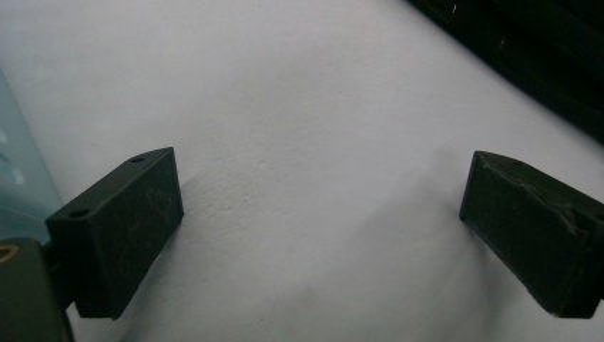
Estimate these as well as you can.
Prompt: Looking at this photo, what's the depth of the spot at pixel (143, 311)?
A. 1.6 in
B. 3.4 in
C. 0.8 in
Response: B

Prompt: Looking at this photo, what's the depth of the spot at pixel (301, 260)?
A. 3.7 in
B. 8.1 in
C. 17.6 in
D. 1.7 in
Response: A

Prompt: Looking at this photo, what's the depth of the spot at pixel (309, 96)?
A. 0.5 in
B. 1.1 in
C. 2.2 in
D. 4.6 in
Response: D

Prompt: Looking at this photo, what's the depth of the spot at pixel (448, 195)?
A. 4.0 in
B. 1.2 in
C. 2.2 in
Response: A

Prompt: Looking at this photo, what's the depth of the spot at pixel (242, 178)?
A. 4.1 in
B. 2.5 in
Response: A

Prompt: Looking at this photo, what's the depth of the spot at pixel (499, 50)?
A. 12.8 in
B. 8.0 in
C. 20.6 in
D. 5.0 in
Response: D

